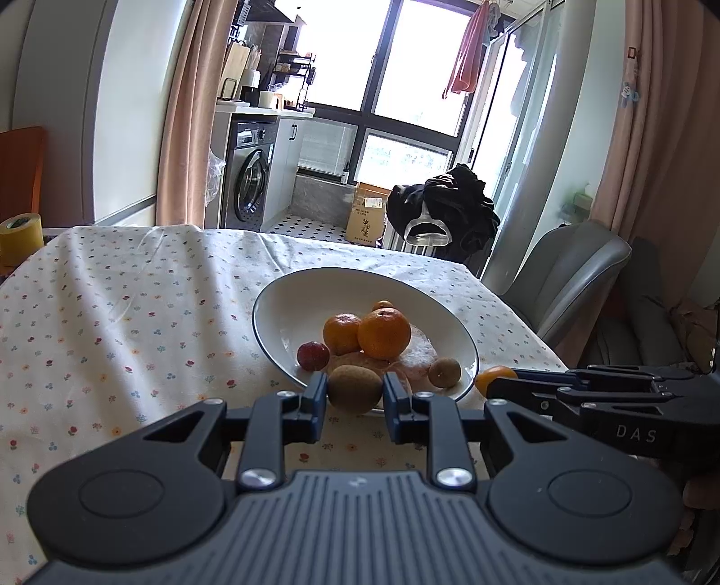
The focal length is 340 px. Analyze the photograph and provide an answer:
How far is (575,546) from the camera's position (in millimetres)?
35

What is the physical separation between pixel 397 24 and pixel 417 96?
684mm

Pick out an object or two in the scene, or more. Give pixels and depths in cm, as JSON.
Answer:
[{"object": "brown kiwi", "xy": [355, 389], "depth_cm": 13.3}, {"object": "floral tablecloth", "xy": [112, 315], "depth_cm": 25.9}]

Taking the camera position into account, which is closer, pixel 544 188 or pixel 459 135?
pixel 544 188

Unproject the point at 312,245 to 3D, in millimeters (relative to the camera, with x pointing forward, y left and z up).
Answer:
(507, 67, 84)

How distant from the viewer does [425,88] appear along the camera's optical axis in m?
2.265

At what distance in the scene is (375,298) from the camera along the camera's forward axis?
0.369 meters

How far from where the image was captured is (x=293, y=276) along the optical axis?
0.333m

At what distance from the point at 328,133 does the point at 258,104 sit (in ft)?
3.479

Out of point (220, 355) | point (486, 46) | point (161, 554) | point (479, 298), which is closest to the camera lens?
point (161, 554)

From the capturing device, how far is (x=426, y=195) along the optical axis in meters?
1.214

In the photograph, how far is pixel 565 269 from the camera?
3.326 ft

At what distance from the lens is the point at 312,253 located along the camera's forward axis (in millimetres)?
489

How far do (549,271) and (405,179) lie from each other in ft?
6.195

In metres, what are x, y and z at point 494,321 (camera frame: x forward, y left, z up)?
(0.439, -0.193, -0.030)

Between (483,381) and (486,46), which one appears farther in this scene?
(486,46)

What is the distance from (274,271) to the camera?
1.347 ft

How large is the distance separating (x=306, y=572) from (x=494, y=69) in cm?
247.7
